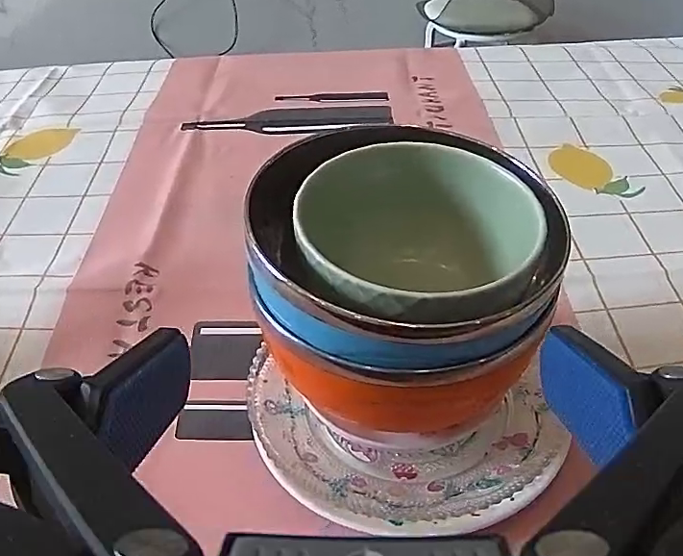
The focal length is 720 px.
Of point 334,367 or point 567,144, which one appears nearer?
point 334,367

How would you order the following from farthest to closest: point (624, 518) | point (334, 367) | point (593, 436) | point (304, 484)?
1. point (304, 484)
2. point (334, 367)
3. point (593, 436)
4. point (624, 518)

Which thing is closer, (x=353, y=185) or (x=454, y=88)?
(x=353, y=185)

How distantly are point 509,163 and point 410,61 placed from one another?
0.401 meters

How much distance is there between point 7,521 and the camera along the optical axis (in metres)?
0.064

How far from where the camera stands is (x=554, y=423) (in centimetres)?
29.5

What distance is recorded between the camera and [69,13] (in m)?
1.536

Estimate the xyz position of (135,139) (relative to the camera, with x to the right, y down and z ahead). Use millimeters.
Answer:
(-161, -104, 536)

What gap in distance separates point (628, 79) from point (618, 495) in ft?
2.052

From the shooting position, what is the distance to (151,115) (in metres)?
0.568

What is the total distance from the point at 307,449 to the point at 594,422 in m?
0.189

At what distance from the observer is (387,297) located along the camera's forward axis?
227 mm

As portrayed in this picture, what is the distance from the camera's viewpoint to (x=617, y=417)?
4.30 inches

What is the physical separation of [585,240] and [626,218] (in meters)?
0.041

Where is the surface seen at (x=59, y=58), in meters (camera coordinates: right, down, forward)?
(-0.698, -0.517, 1.600)

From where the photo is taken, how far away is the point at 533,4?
1.283 metres

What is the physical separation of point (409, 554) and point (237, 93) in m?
0.570

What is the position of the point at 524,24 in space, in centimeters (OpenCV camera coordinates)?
(36.1, -48.9, 130.9)

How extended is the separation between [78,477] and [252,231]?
175 mm

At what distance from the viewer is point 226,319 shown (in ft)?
1.225

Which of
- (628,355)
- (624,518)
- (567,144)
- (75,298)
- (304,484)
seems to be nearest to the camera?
(624,518)

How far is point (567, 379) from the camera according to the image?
13.2cm

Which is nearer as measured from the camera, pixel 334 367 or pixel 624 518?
pixel 624 518
